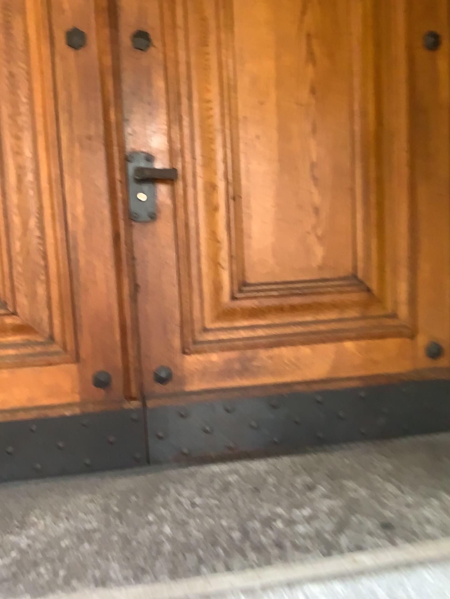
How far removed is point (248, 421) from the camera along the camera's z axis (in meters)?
1.76

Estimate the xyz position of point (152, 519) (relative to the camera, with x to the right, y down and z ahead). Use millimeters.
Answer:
(-200, 634, 1389)

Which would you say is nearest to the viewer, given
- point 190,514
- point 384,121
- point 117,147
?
point 190,514

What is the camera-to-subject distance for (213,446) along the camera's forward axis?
1743 mm

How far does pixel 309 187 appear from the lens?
1723 mm

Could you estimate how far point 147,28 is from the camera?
1587 mm

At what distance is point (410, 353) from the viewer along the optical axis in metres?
1.85

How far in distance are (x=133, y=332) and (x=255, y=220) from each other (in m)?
0.56

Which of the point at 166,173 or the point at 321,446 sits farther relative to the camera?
the point at 321,446

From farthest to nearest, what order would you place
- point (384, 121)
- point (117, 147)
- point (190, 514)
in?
1. point (384, 121)
2. point (117, 147)
3. point (190, 514)

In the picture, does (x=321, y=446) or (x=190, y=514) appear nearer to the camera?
(x=190, y=514)

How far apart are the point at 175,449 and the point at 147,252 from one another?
686mm

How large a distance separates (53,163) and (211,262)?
596 mm

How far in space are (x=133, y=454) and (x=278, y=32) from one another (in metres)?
1.50

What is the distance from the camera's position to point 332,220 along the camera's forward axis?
1748mm

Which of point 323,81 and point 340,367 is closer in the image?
point 323,81

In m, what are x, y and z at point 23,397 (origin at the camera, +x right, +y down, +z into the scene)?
(-0.66, 0.35, 1.65)

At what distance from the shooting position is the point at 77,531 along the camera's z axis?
1.35 meters

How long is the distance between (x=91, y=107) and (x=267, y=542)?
4.54 ft

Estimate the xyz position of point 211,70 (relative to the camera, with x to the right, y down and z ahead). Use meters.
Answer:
(-0.04, -0.73, 1.63)

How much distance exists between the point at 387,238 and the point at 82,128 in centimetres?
111

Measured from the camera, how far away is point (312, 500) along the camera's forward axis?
4.76 ft

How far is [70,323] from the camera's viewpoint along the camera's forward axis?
5.40ft
